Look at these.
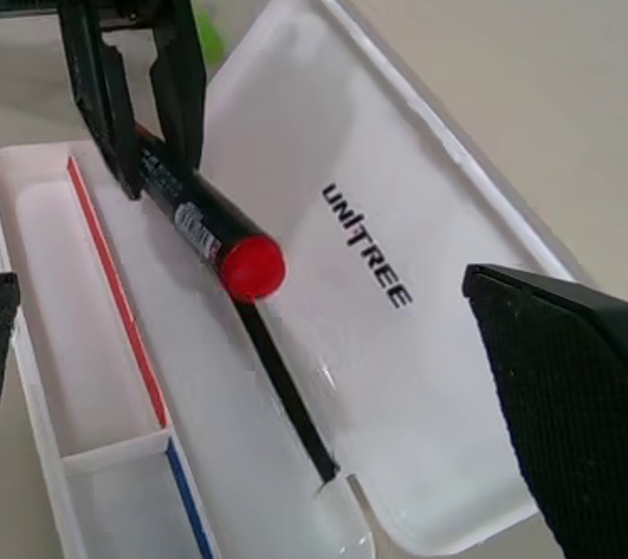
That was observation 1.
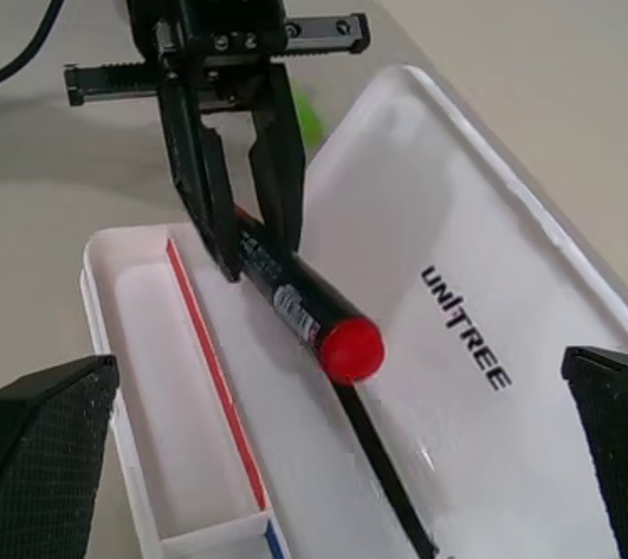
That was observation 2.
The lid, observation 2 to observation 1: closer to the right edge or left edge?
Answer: left edge
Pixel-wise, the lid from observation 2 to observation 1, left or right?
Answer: left
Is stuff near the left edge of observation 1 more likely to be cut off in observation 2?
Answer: no
